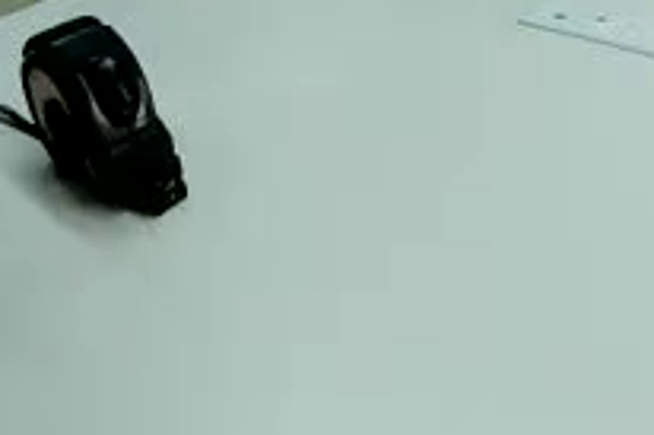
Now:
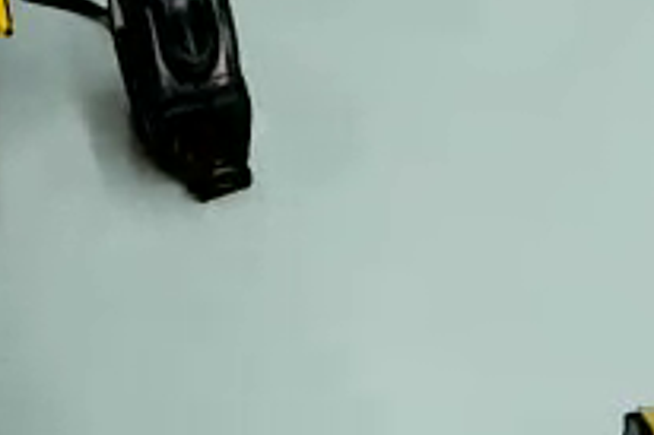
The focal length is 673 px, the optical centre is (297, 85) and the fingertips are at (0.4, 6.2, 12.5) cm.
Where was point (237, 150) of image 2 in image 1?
[172, 170]
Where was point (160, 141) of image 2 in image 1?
[104, 180]
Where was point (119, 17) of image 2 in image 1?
[44, 93]
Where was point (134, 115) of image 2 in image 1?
[66, 172]
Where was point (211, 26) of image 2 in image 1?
[132, 78]
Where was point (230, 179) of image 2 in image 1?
[174, 191]
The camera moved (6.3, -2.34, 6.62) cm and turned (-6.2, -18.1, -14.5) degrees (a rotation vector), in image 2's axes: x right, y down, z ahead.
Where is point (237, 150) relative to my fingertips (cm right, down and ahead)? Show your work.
Match in image 1: (172, 170)
Lens distortion: small
Without the rotation = (172, 170) rotated by (6.2, 18.1, 14.5) degrees = (377, 90)
Disparity in x = 377 - 237 = 140 px
Pixels from centre = 377 - 297 = 80 px
Depth = (focal length × move right - pixels from centre × move ahead) / disparity = (673 × 6.3 - 80 × 6.62) / 140 = (4239.9 - 529.6) / 140 = 3710.3 / 140 = 26.5 cm
Right of the camera = (x - centre x) × depth / focal length = (237 - 297) × 26.5 / 673 = -2.4 cm
Down from the camera = (y - centre y) × depth / focal length = (150 - 85) × 26.5 / 673 = 2.6 cm
From the fingertips = (right, down, depth) - fingertips = (-2.4, 2.6, 26.5) - (0.4, 6.2, 12.5) = (-2.8, -3.6, 14.0) cm
Between the fingers? no
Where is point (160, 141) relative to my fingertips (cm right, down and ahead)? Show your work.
Match in image 1: (104, 180)
Lens distortion: small
Without the rotation = (104, 180) rotated by (6.2, 18.1, 14.5) degrees = (313, 82)
Disparity in x = 313 - 160 = 153 px
Pixels from centre = 313 - 297 = 16 px
Depth = (focal length × move right - pixels from centre × move ahead) / disparity = (673 × 6.3 - 16 × 6.62) / 153 = (4239.9 - 105.92) / 153 = 4133.98 / 153 = 27.0 cm
Right of the camera = (x - centre x) × depth / focal length = (160 - 297) × 27.0 / 673 = -5.5 cm
Down from the camera = (y - centre y) × depth / focal length = (141 - 85) × 27.0 / 673 = 2.2 cm
From the fingertips = (right, down, depth) - fingertips = (-5.5, 2.2, 27.0) - (0.4, 6.2, 12.5) = (-5.9, -4.0, 14.5) cm
Between the fingers? no
